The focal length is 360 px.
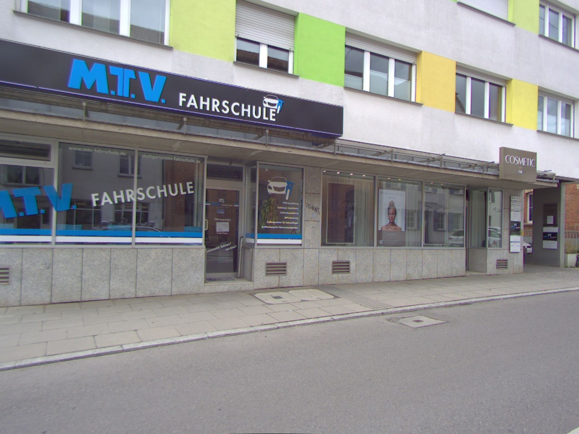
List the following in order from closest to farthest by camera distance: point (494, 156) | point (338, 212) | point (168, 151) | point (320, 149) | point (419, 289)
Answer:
point (168, 151) → point (320, 149) → point (419, 289) → point (494, 156) → point (338, 212)

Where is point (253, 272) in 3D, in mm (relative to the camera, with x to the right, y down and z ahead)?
(-769, 1139, 7597)

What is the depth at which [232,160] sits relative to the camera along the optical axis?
26.9ft

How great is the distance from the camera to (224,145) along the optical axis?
6495 millimetres

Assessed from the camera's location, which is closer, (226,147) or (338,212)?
(226,147)

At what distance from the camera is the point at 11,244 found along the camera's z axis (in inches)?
222

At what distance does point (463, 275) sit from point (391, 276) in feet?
7.73

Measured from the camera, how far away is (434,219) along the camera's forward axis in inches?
1058

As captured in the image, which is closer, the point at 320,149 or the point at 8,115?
the point at 8,115

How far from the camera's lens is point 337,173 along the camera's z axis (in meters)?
9.49

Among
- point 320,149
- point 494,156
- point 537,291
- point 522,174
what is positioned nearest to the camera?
point 320,149

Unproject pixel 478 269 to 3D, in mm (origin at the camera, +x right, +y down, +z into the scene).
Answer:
(5681, 1516, 10968)

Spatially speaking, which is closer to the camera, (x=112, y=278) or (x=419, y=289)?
(x=112, y=278)

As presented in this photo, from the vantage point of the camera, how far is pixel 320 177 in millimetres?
9167

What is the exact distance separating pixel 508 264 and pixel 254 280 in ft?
28.4

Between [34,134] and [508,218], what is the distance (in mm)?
12668

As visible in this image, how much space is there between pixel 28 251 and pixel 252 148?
4207 mm

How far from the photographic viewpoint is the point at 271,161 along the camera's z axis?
7869 mm

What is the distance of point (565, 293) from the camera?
27.3 feet

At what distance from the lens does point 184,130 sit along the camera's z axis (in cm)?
694

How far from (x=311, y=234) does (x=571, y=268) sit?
10.4m

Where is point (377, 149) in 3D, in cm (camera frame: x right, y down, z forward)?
(202, -149, 828)

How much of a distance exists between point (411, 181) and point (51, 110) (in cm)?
909
